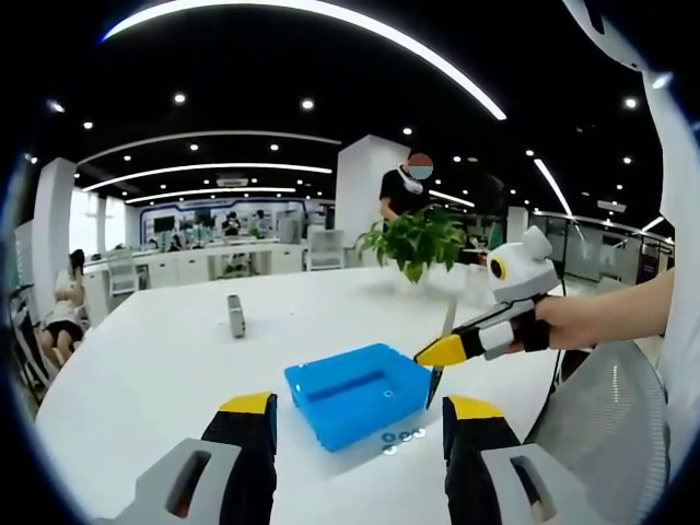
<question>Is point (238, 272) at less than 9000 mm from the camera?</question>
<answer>Yep.</answer>
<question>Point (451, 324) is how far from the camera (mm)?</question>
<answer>230 mm.</answer>
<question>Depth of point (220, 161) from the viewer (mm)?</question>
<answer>3499 mm.</answer>
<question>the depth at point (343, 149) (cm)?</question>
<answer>356.3 cm.</answer>
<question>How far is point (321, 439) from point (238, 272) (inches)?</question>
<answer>171.8 in.</answer>
